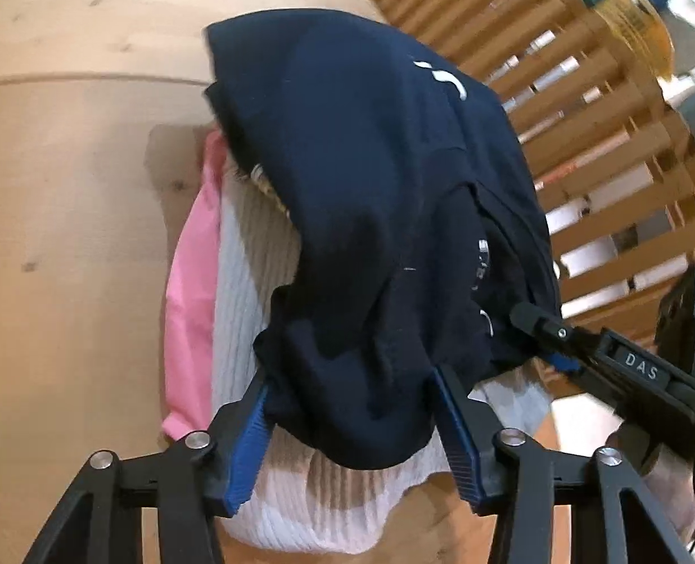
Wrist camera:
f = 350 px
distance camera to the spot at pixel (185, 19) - 7.6 inches
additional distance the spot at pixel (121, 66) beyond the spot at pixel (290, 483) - 1.4 inches
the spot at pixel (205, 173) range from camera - 6.2 inches
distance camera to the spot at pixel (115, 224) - 5.1 inches
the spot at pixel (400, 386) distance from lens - 4.3 inches
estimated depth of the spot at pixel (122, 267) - 5.0 inches
